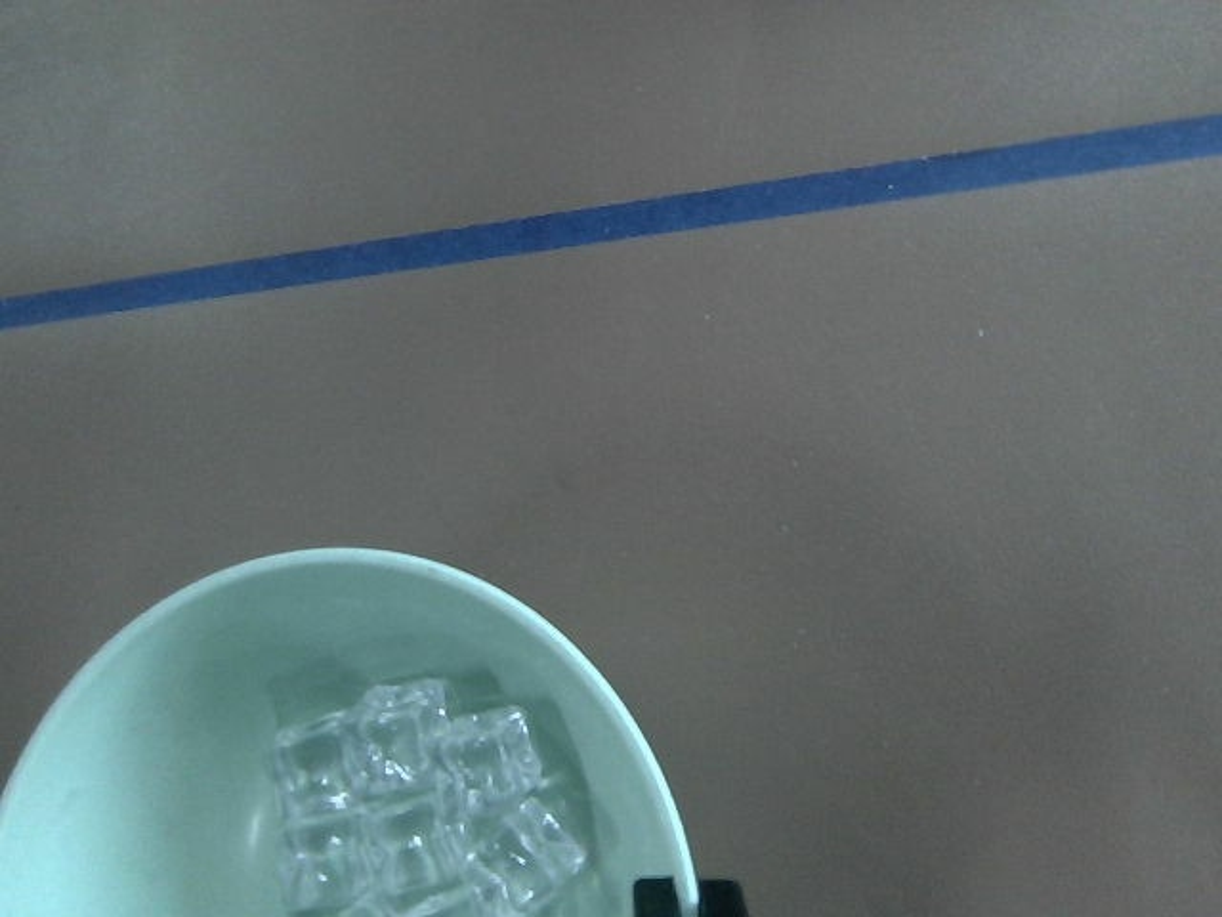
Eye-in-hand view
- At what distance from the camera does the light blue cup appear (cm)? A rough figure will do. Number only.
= 20
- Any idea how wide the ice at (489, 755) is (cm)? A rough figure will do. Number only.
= 2
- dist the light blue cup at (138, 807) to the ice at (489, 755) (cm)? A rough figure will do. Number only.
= 8
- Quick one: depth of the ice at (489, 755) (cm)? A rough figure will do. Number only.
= 20
